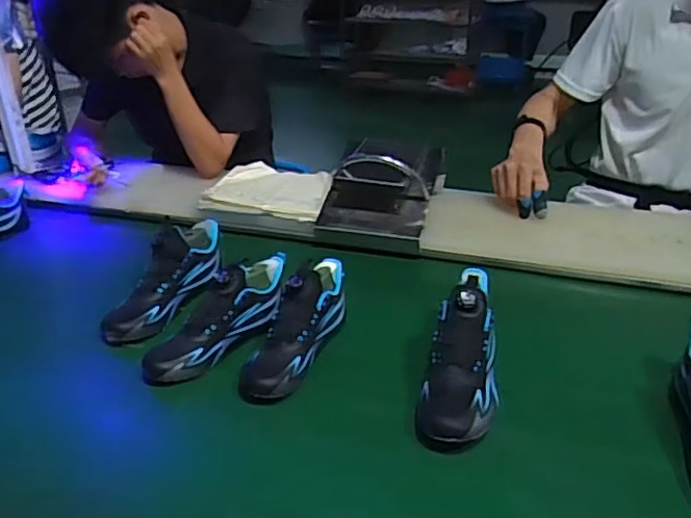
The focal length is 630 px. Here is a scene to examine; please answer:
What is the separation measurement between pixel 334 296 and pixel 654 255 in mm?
695

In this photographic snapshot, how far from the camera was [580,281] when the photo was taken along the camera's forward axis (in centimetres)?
136.7

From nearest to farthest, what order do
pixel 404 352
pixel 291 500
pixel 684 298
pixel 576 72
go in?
pixel 291 500 < pixel 404 352 < pixel 684 298 < pixel 576 72

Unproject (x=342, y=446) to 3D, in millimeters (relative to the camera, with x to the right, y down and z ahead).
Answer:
(-3, 232, 782)

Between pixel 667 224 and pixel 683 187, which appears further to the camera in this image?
pixel 683 187

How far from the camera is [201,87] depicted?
1550 mm

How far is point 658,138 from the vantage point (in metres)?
1.475

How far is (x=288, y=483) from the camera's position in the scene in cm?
73.6

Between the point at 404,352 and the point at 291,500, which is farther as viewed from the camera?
the point at 404,352

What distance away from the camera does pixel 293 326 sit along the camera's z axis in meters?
0.891

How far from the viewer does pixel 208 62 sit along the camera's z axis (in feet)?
5.005

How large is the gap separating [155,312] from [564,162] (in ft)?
4.424

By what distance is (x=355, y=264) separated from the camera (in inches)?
45.82

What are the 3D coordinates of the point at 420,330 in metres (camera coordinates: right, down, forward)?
(0.115, 0.109, 0.967)

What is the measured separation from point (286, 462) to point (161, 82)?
0.976 m

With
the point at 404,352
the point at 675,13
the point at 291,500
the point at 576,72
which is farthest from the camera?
the point at 576,72

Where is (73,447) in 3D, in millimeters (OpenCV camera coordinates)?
(-352, 244, 818)

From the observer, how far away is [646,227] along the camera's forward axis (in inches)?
49.60

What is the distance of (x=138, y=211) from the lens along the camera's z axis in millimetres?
1459

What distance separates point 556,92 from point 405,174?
578 millimetres

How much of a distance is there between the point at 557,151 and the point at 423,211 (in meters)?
0.838

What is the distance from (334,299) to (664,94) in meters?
0.993

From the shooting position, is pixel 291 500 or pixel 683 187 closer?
pixel 291 500
